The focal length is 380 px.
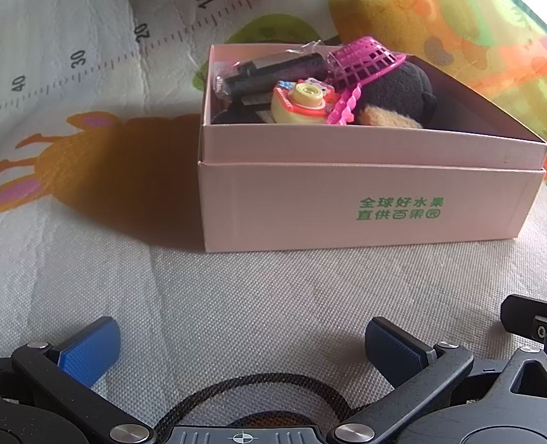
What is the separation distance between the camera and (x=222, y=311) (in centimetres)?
16.5

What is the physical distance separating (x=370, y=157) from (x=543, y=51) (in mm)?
424

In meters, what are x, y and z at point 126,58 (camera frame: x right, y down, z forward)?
(-0.195, -0.224, 0.455)

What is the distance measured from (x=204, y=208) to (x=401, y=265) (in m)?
0.106

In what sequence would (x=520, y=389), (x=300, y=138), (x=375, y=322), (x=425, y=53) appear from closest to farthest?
(x=520, y=389)
(x=375, y=322)
(x=300, y=138)
(x=425, y=53)

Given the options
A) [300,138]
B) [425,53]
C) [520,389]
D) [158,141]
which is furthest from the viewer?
[425,53]

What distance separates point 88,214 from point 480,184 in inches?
8.78

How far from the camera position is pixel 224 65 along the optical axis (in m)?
0.295

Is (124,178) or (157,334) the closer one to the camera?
(157,334)

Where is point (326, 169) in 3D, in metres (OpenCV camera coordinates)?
(0.024, -0.023, 0.169)

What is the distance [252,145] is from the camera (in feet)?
0.523

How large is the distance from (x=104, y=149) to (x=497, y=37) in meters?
0.463

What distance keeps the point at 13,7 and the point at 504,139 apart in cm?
72.8

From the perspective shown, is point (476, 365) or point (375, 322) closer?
point (476, 365)

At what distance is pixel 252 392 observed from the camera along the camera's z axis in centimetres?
13.4

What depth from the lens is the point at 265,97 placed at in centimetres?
25.1

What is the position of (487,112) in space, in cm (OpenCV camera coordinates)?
(15.4, -7.8, 23.3)

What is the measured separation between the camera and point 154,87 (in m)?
0.420

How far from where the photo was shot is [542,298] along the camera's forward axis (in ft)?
0.577

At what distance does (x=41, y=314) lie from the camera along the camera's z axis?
0.144 m

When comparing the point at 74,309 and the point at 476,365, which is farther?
the point at 74,309

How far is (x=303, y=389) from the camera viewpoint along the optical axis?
13.6 centimetres

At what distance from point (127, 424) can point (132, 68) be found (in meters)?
0.481
